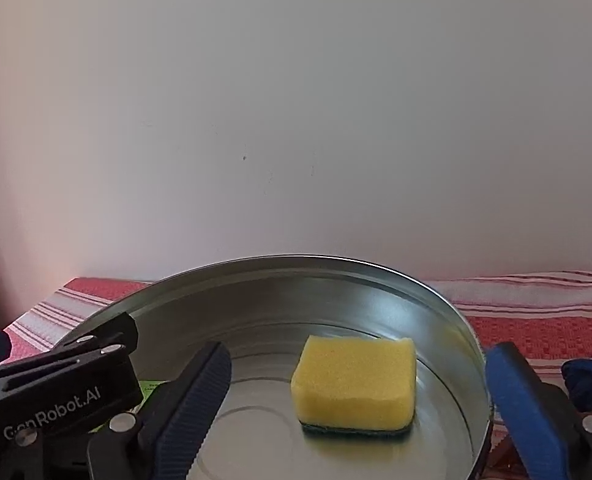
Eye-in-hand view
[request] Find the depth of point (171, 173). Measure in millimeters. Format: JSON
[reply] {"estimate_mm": 403}
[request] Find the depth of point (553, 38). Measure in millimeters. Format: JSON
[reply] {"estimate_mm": 224}
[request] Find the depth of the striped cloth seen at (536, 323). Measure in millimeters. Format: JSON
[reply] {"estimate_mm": 248}
